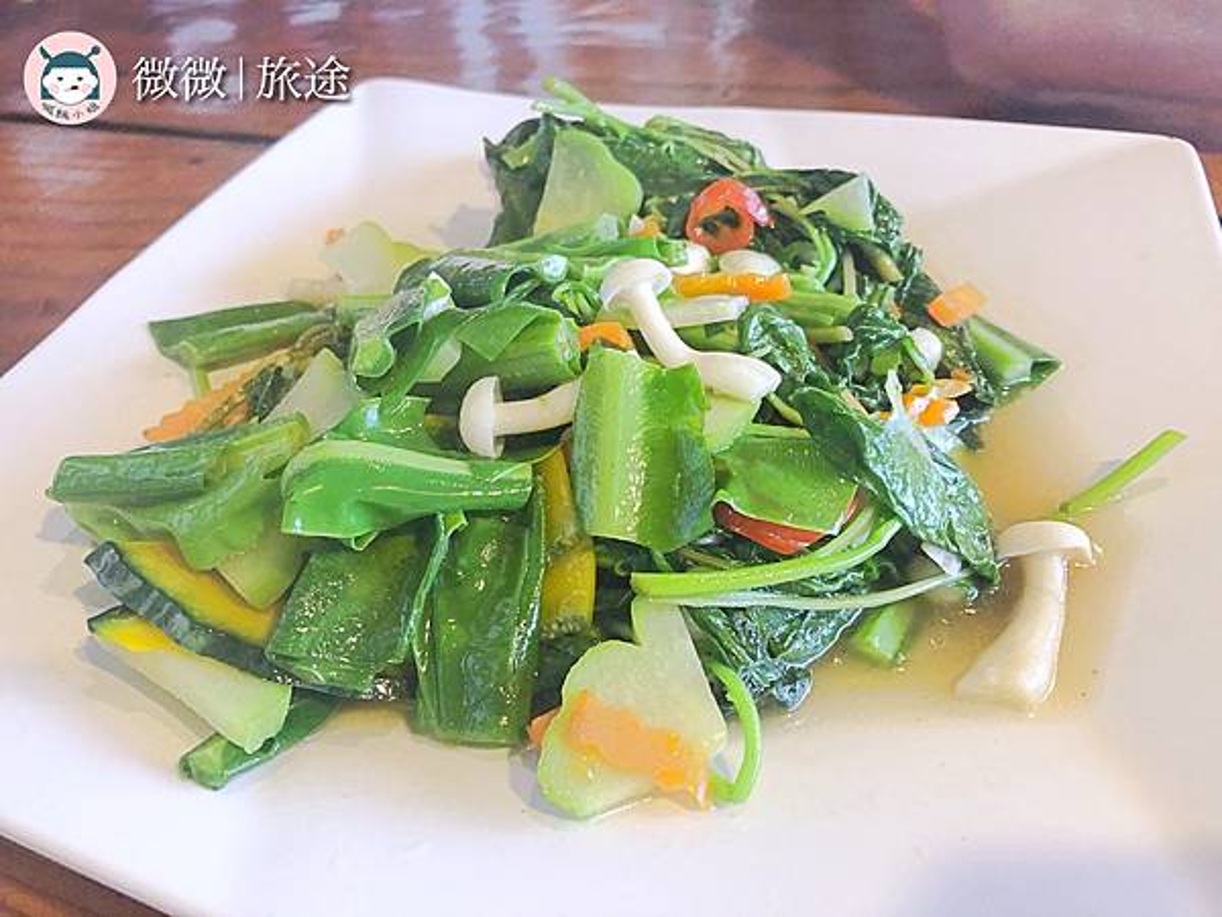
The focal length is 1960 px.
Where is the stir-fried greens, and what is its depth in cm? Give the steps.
Position in the image: (571, 473)
Edges: (90, 563), (1174, 441)
Span in pixels = √((1174 - 90)² + (563 - 441)²) = 1091 px
Real span ≈ 21.1 cm
Distance from the camera = focal length · real span / span in pixels = 1960 · 21.1 / 1091 = 37.9 cm
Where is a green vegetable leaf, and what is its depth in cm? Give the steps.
Position in the image: (390, 488)
Edges: (284, 492), (530, 481)
Span in pixels = √((530 - 284)² + (492 - 481)²) = 246 px
Real span ≈ 4.6 cm
Distance from the camera = focal length · real span / span in pixels = 1960 · 4.6 / 246 = 36.7 cm
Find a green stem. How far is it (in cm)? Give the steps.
Position in the image: (821, 602)
Edges: (671, 600), (968, 575)
Span in pixels = √((968 - 671)² + (600 - 575)²) = 298 px
Real span ≈ 5.9 cm
Distance from the camera = focal length · real span / span in pixels = 1960 · 5.9 / 298 = 38.8 cm
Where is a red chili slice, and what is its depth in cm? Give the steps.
Position in the image: (764, 530)
Edges: (713, 514), (813, 543)
Span in pixels = √((813 - 713)² + (543 - 514)²) = 104 px
Real span ≈ 2.0 cm
Distance from the camera = focal length · real span / span in pixels = 1960 · 2.0 / 104 = 37.7 cm
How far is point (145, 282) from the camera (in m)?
0.465
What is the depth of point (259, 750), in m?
0.359
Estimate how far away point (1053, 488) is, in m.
0.418
